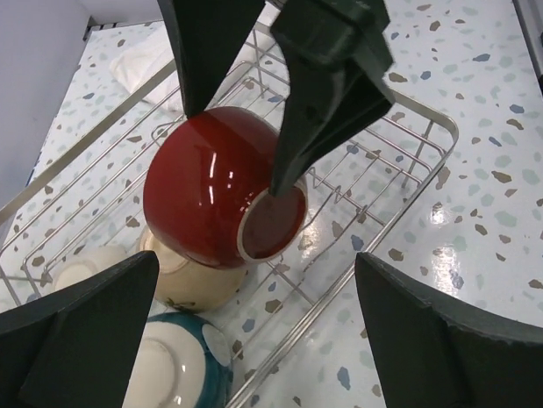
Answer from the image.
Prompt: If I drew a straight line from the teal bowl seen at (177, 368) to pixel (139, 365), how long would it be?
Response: 3.3 centimeters

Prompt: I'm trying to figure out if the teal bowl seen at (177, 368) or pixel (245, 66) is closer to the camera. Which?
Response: The teal bowl seen at (177, 368)

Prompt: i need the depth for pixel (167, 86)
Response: 51.2 centimeters

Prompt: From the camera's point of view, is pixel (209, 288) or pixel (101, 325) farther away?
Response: Pixel (209, 288)

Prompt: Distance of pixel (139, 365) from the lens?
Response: 27.8 centimeters

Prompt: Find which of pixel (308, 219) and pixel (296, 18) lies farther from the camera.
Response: Pixel (308, 219)

